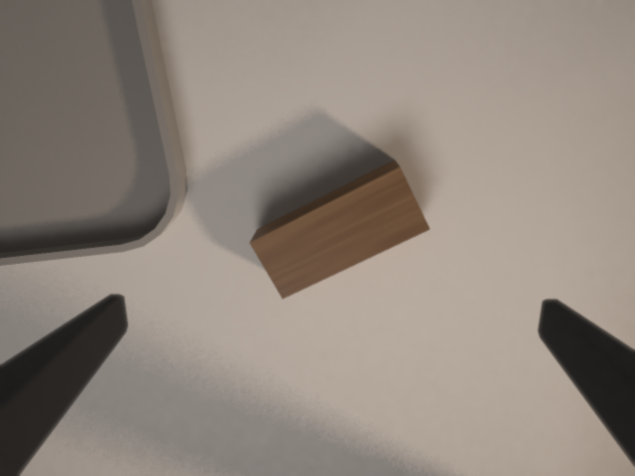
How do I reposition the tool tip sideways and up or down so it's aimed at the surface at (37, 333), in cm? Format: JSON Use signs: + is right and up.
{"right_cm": -14.2, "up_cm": -6.3}
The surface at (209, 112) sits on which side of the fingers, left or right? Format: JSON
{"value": "left"}
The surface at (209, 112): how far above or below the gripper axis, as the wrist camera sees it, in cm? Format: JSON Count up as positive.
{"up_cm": 4.2}
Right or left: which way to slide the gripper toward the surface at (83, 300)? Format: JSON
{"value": "left"}
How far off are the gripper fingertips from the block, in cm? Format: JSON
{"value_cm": 7.8}
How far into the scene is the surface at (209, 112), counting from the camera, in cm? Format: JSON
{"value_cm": 20.5}
